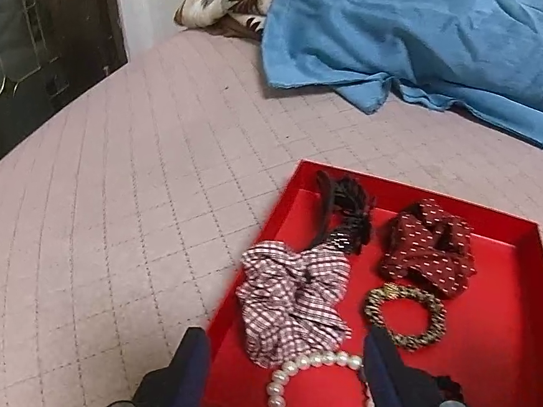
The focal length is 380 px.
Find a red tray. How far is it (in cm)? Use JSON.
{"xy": [497, 347], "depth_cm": 25.0}
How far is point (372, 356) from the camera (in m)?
0.103
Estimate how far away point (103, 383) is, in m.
0.225
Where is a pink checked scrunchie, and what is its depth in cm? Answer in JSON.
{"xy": [290, 291], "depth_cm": 24.2}
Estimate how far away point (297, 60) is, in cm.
55.5
